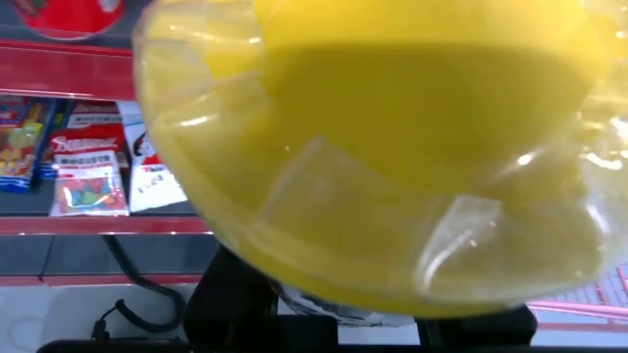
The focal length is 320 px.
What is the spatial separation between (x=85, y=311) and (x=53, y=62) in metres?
0.938

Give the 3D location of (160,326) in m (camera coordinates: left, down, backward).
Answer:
(0.437, 0.427, -0.920)

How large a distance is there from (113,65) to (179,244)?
0.805 meters

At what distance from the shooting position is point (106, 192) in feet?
1.929

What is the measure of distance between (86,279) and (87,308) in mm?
92

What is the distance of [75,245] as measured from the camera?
91.3 cm

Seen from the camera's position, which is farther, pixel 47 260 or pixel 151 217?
pixel 47 260

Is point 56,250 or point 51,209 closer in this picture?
point 51,209

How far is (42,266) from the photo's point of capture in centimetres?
88.5

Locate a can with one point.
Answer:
[393,147]

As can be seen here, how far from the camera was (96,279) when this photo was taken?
0.896m

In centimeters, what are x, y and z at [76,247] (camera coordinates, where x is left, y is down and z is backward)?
(67.2, 20.0, -91.1)

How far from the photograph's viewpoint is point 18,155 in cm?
57.9

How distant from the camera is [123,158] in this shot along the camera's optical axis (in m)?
0.604

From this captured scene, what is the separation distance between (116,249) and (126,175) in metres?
0.438

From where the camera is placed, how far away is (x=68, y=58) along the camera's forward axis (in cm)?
23.6

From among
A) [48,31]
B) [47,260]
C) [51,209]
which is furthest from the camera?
[47,260]

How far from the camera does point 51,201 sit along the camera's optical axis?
58.1cm
